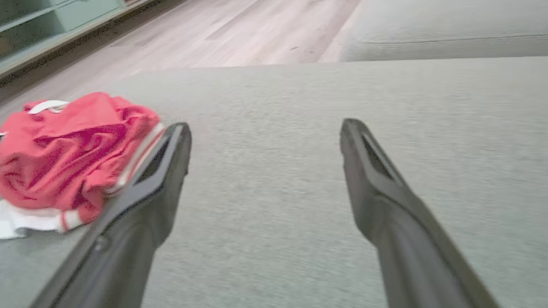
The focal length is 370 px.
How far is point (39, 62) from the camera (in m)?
2.337
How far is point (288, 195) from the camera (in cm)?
24.8
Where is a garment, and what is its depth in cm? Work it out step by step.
Position in the image: (67, 150)
Endpoints: (6, 238), (106, 94)
Size in pixels = sqrt((106 - 6)**2 + (238 - 94)**2) = 175 px
Actual size ~ 15.5 cm
Depth = focal length * actual size / size in pixels = 370 * 15.5 / 175 = 32.8 cm
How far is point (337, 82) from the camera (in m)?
0.383
